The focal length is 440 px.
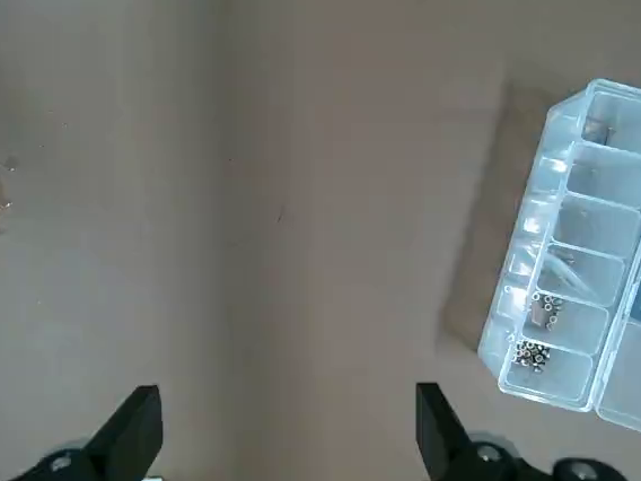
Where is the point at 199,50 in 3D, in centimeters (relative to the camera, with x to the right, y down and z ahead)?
(-15.6, -24.5, 55.4)

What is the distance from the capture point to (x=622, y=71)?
0.547m

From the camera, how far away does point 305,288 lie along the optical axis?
22.91 inches

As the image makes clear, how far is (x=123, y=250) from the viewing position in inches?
22.88

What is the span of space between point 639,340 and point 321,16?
59.2 cm

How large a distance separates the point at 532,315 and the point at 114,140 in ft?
1.950

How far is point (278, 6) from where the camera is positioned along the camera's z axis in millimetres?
547

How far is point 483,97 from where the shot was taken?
1.817 ft

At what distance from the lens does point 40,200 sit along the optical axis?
1.892ft

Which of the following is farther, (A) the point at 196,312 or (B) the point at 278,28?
(A) the point at 196,312

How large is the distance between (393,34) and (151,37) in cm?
31.0

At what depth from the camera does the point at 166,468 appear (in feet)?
2.000

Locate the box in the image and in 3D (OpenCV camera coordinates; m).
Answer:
(569,277), at (0.286, 0.042, 0.503)

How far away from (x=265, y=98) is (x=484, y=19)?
0.964 ft

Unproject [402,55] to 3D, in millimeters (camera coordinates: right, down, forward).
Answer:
(104, -235, 550)

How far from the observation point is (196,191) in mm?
572
